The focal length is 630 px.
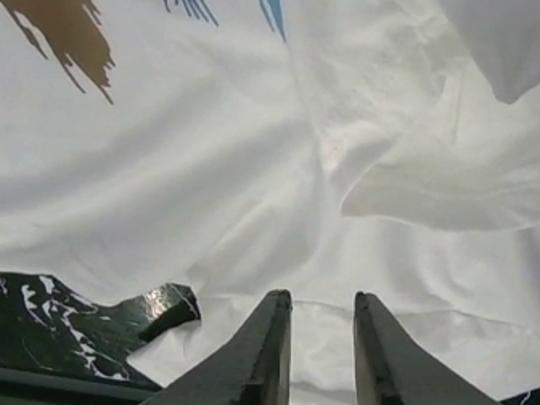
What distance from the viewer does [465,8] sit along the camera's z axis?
6.13 inches

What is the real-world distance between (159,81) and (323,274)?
0.342 ft

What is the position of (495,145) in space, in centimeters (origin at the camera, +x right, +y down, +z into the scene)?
(7.5, -1.9, 20.3)

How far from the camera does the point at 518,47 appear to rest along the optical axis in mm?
156

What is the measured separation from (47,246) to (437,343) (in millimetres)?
195

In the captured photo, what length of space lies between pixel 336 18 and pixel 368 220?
0.089 meters

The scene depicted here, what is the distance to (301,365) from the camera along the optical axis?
33.6cm

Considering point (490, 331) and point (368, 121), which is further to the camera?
point (490, 331)

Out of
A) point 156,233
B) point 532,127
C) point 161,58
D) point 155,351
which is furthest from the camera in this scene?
point 155,351

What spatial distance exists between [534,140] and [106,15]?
0.151 m

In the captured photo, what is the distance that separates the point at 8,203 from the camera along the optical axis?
307 mm

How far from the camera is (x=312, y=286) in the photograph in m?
0.277

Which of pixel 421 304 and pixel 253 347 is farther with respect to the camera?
pixel 421 304

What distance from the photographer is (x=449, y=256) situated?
0.816 ft

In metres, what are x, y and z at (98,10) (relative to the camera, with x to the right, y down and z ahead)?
(-0.059, -0.066, 0.226)

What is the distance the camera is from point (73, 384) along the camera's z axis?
424 millimetres

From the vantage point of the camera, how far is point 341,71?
7.83 inches

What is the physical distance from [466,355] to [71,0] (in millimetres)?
222

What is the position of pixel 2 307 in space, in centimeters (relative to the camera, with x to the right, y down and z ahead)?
(-15.5, 6.2, 37.8)

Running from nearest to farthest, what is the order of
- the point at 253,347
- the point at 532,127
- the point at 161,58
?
the point at 253,347 → the point at 532,127 → the point at 161,58

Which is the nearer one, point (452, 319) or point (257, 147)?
point (257, 147)

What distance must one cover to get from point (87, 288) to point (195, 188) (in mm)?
86

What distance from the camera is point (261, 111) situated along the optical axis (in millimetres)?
235
